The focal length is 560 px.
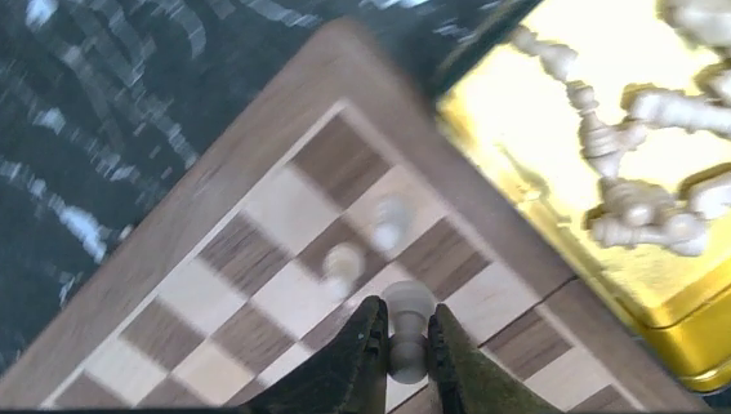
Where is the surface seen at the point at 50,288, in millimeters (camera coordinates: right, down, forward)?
(-158, 42, 292)

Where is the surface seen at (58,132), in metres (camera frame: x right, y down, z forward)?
(-0.134, -0.032, 0.260)

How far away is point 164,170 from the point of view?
26.1 centimetres

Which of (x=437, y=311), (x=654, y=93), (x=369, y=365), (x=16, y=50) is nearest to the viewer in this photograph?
(x=369, y=365)

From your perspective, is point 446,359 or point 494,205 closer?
point 446,359

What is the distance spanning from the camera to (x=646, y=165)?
22.6 cm

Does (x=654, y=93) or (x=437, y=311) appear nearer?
(x=437, y=311)

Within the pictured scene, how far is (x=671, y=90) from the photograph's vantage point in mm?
212

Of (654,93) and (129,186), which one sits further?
(129,186)

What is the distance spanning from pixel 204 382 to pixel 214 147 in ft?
0.390

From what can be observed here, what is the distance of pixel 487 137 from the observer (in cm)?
23.4

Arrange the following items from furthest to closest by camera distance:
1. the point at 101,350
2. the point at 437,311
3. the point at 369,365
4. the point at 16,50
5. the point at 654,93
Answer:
the point at 101,350
the point at 16,50
the point at 654,93
the point at 437,311
the point at 369,365

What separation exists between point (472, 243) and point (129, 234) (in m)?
0.147

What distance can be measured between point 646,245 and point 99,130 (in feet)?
0.819

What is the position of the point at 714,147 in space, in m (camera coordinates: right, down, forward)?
(0.146, -0.025, 0.222)

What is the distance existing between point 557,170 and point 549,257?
0.123 ft

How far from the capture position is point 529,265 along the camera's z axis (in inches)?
9.11

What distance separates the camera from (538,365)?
0.250m

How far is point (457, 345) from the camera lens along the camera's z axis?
0.340 feet

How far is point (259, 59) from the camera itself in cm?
23.8

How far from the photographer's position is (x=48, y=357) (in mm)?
277

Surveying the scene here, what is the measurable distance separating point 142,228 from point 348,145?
0.320ft

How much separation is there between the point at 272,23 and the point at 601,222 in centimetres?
15.9
